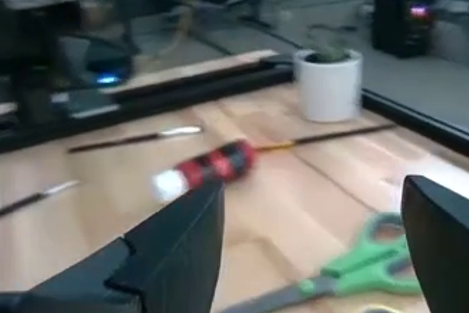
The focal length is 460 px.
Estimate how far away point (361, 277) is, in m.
0.31
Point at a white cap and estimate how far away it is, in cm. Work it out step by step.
Position in the image: (167, 183)
Edges: (153, 192), (185, 177)
Size in the image = √((185 - 153)² + (192 - 177)²) = 35 px
Physical size ≈ 3.1 cm
Distance = focal length · physical size / size in the image = 460 · 3.1 / 35 = 40.7 cm
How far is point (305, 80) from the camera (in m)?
0.55
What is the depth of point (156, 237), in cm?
7.4
